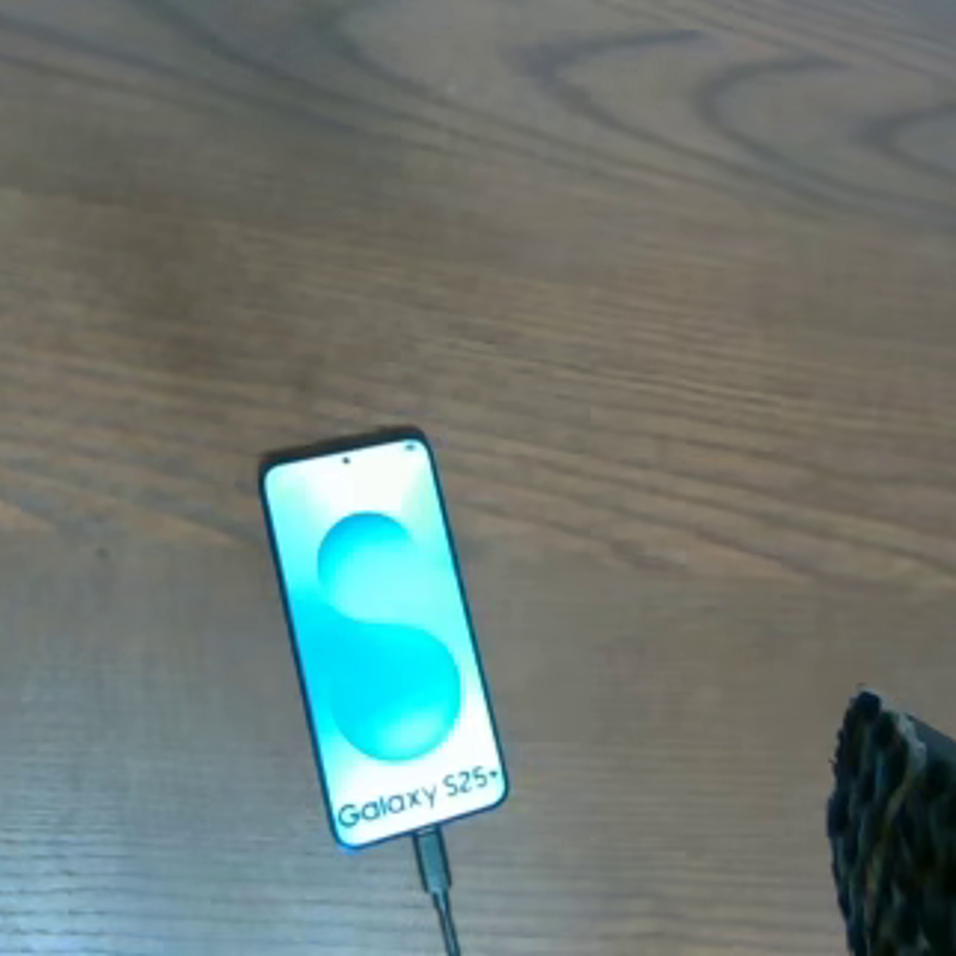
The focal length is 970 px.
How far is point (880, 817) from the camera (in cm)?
9.6
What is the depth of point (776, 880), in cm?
42.7
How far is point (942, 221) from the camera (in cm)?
52.9
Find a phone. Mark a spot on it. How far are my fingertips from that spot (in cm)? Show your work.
Where the fingertips would meet: pixel (399, 764), depth: about 9.5 cm
Phone: pixel (405, 734), depth: about 39.0 cm
Forward = object depth - fingertip depth = 39.0 - 9.5 = 29.5 cm
Right of the fingertips: about -0.1 cm
Down from the fingertips: about 9.2 cm
Distance = sqrt(forward^2 + right^2 + down^2) = sqrt(29.5^2 + (-0.1)^2 + 9.2^2) = 30.9 cm
